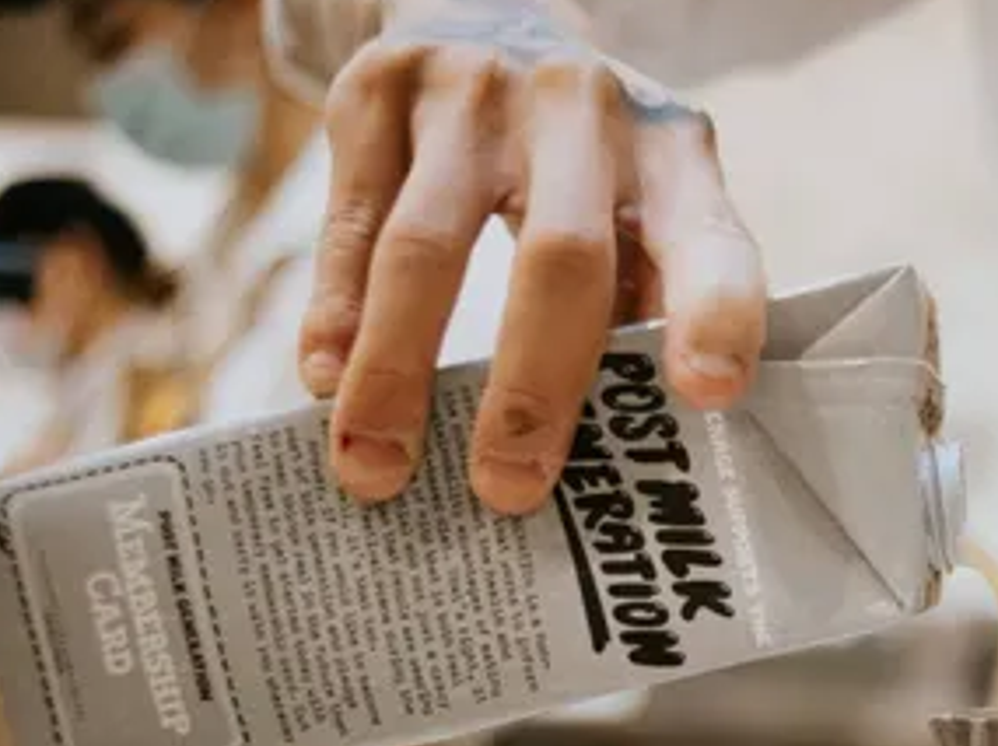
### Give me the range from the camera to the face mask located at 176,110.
5.4 feet.

